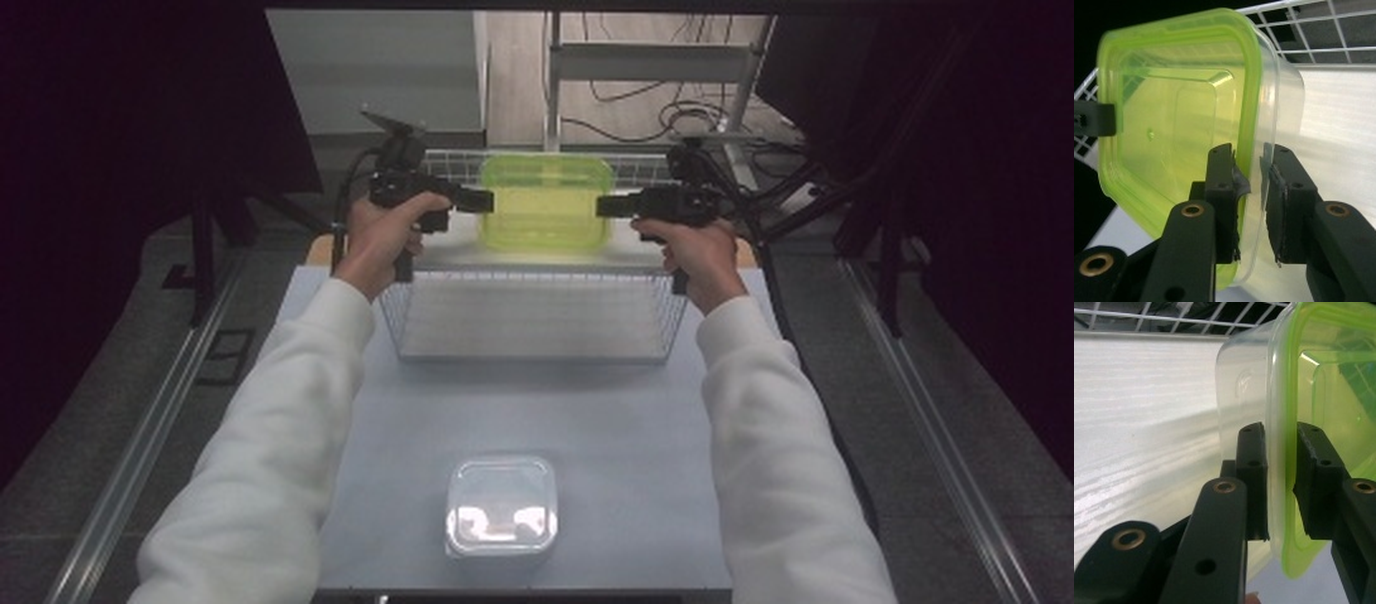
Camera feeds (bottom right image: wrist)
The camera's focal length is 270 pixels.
Distance of the container at (1336, 383) from camera < 9 centimetres? Answer yes or no.
Answer: No.
Determine the distance from the container at (1336, 383) to pixel (1222, 485). Use centimeters. Reply in plain English.
Answer: 13.1 centimetres
Ranking pixel (1222, 485) and pixel (1078, 341) by distance from the camera, which comes out farther? Reply in plain English.
Answer: Pixel (1078, 341) is the more distant one.
